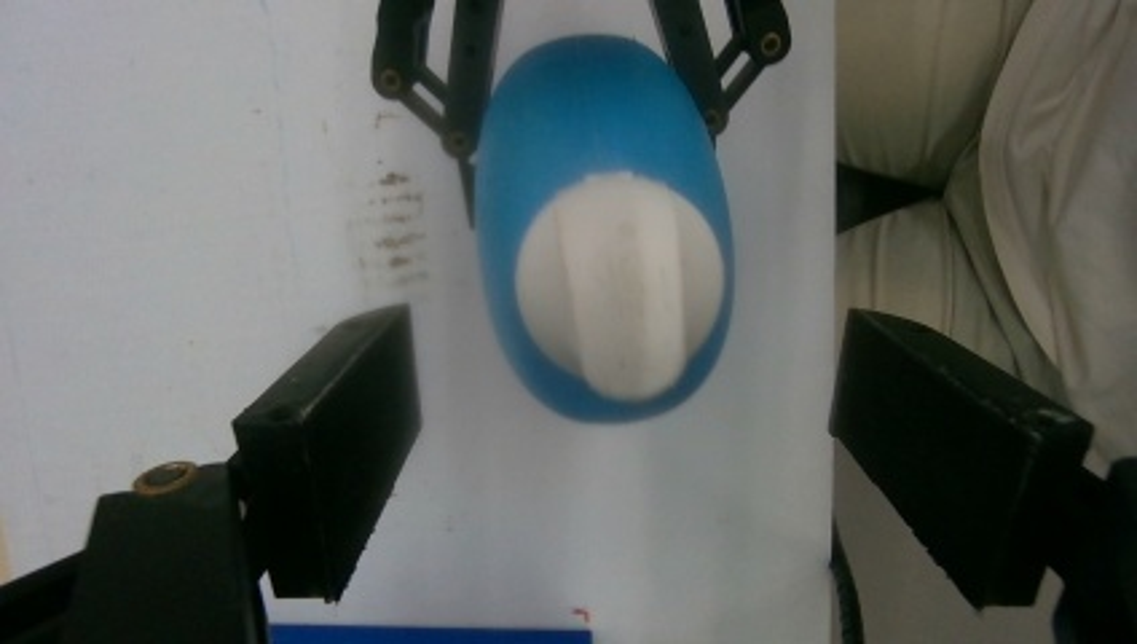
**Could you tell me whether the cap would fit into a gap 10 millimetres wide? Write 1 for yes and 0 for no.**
0

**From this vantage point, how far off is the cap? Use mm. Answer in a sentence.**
That's 88 millimetres.

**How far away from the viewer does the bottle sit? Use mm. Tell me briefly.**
Roughly 108 millimetres.

